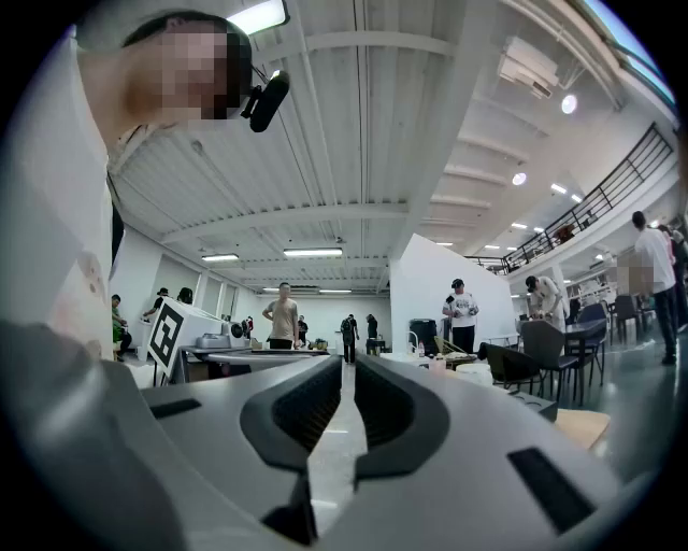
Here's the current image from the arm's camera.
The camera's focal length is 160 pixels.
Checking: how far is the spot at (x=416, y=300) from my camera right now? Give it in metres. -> Approx. 3.66 m.
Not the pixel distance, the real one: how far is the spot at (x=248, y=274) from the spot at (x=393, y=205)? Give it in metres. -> Approx. 4.73 m.
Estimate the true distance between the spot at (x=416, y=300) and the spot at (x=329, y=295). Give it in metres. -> Approx. 3.21 m.
